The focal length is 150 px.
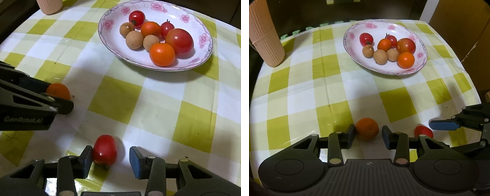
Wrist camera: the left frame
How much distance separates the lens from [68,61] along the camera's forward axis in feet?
0.747

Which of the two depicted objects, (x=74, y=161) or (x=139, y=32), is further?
(x=139, y=32)

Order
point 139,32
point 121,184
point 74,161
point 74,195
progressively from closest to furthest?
point 74,195
point 74,161
point 121,184
point 139,32

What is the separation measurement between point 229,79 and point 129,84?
168mm

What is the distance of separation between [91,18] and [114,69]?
0.480 feet

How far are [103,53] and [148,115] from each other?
0.396 feet

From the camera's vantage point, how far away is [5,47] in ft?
0.849

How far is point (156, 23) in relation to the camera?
0.687 ft

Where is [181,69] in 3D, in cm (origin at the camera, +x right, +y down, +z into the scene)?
(7.4, -3.6, 17.1)

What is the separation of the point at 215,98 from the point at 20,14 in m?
0.479

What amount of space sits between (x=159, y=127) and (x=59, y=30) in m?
0.258

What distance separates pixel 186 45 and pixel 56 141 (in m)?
0.214

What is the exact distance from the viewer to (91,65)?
0.223 metres

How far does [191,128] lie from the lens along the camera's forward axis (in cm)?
17.4

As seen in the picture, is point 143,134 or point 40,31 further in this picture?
point 40,31

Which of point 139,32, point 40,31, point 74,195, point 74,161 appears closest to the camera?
point 74,195

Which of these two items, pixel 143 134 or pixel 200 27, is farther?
pixel 200 27

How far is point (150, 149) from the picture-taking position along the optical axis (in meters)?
0.165

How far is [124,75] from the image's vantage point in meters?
0.212

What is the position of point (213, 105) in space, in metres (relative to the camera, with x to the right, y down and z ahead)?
(0.131, 0.007, 0.185)

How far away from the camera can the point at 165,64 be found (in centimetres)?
18.9

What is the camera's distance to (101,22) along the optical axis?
0.222 meters

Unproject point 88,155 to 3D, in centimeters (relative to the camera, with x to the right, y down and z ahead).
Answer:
(-2.5, 4.5, 11.0)
